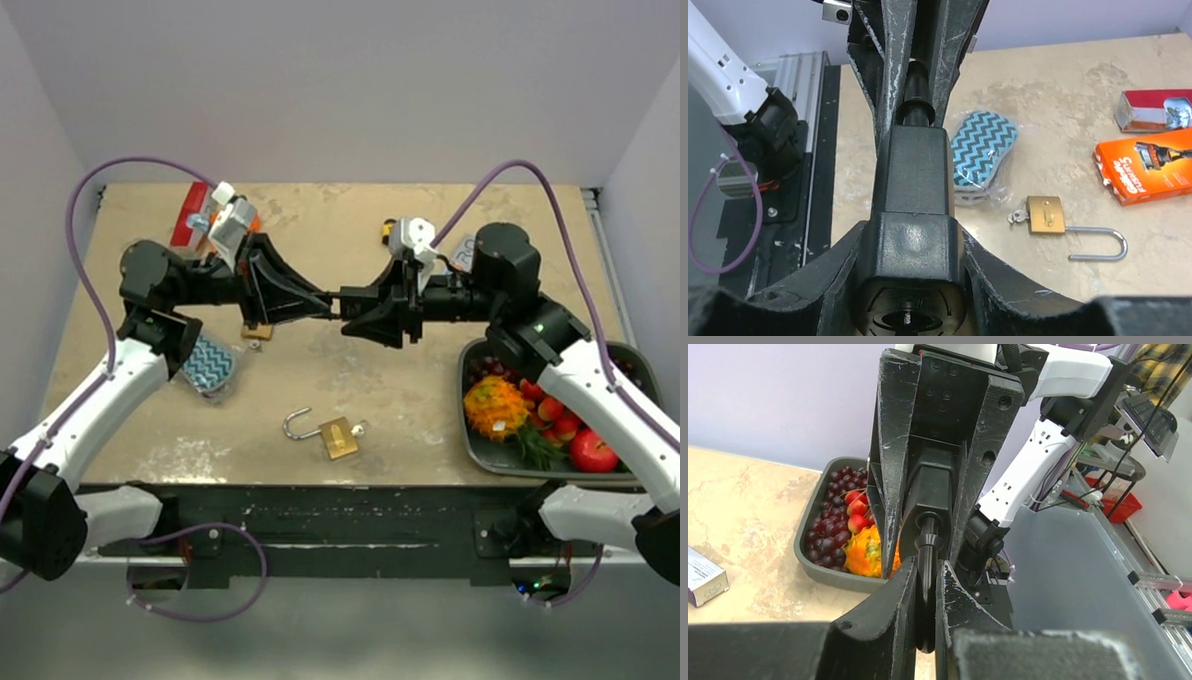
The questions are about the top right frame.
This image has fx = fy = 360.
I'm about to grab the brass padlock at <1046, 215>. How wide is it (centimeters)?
4.7 centimeters
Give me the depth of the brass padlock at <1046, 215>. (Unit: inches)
19.8 inches
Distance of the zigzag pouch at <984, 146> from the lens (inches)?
20.5 inches
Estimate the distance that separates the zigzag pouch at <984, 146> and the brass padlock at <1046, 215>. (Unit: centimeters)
12.8 centimeters
